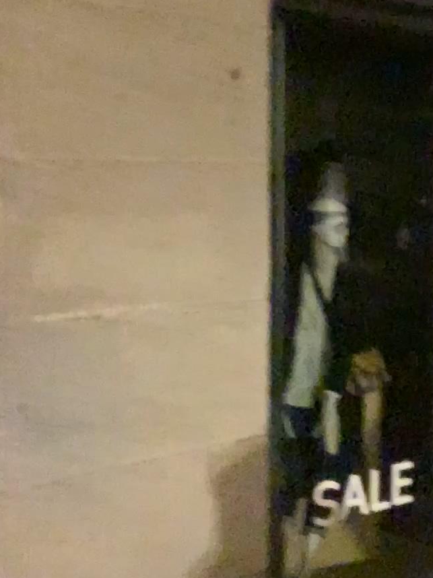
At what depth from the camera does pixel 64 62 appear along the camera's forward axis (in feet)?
9.84

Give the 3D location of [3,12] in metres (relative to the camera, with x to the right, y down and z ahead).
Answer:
(-0.56, -0.73, 2.88)

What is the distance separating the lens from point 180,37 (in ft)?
10.7

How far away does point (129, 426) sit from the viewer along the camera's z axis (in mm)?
3250

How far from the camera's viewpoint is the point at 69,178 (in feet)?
9.98

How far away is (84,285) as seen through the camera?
311cm

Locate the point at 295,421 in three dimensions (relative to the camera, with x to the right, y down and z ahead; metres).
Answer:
(0.34, 0.56, 4.62)

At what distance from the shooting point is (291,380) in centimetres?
480

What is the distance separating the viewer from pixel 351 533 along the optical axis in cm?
456

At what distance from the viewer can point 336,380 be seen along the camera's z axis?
16.2ft

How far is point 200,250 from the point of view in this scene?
11.1 ft
